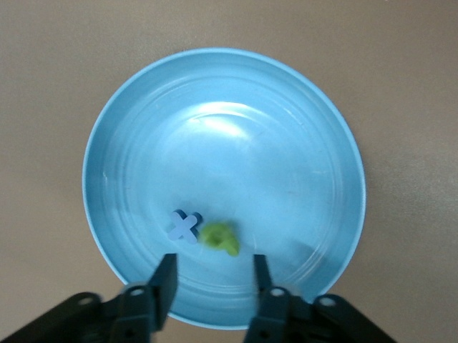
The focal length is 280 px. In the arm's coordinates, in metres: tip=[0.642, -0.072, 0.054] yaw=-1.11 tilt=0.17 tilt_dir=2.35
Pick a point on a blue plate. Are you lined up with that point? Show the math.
Blue plate: at (220, 133)
Going straight down, the gripper lands at: (227, 247)
Error right in the picture ~ -0.004 m
Error up in the picture ~ 0.086 m
Picture right, in the arm's axes = (cos(yaw), sin(yaw)) = (cos(-1.11), sin(-1.11)) = (0.445, -0.896)
Picture up, in the arm's axes = (-sin(yaw), cos(yaw)) = (0.896, 0.445)
Move = error right * picture right + error up * picture up = -0.004 * (0.445, -0.896) + 0.086 * (0.896, 0.445) = (0.075, 0.042) m
Goal = tip + move = (0.642, -0.072) + (0.075, 0.042) = (0.717, -0.030) m
Length of the move = sqrt(0.075**2 + 0.042**2) = 0.086 m
Lined up (within 0.02 m)? 0.086 >= 0.02, so no
